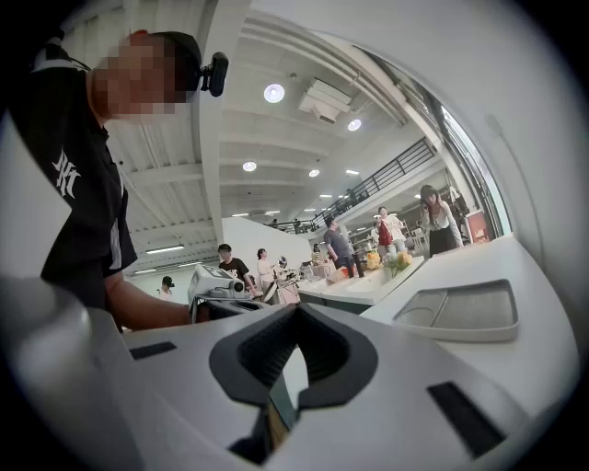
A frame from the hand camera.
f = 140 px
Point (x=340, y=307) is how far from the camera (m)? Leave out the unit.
0.68
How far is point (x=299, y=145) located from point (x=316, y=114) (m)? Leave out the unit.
1.32
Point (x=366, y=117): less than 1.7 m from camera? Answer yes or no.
No
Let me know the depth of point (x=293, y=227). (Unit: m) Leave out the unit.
6.94
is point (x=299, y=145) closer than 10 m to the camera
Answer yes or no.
Yes
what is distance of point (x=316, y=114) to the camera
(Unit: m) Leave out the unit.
3.29
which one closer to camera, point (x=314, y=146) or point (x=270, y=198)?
point (x=314, y=146)
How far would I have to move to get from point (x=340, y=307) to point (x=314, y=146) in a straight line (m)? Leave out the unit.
5.52
